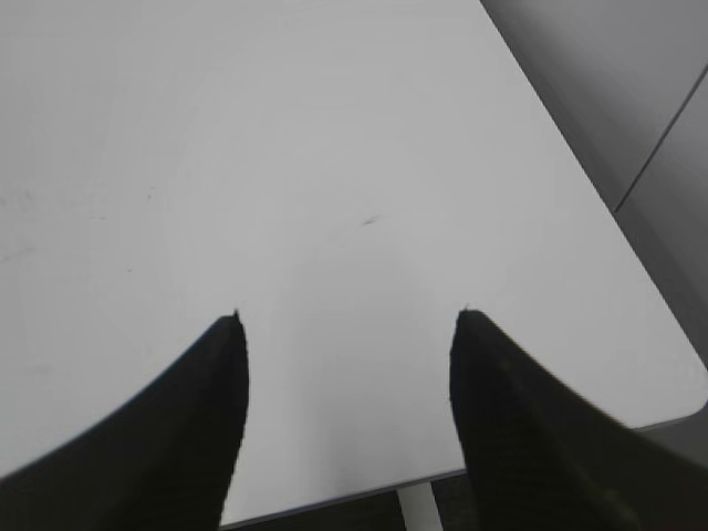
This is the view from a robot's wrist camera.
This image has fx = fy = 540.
camera-nearest of the spot at pixel x=242, y=240 and the spot at pixel x=126, y=456:
the spot at pixel x=126, y=456
the spot at pixel x=332, y=364 z distance from camera:
32.4 cm
camera-to-spot at pixel x=447, y=438 distance:
29.8 cm
